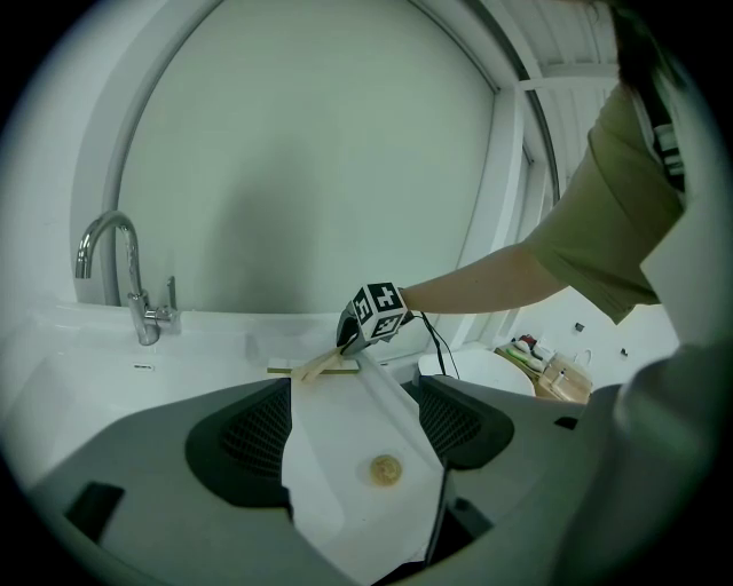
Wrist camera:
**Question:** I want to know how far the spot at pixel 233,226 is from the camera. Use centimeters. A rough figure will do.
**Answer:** 38 cm.

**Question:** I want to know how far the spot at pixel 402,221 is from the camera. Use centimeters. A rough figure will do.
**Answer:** 65 cm.

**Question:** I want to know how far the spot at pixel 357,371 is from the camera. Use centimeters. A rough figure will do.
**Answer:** 37 cm.

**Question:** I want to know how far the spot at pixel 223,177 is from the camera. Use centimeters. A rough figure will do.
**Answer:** 32 cm.

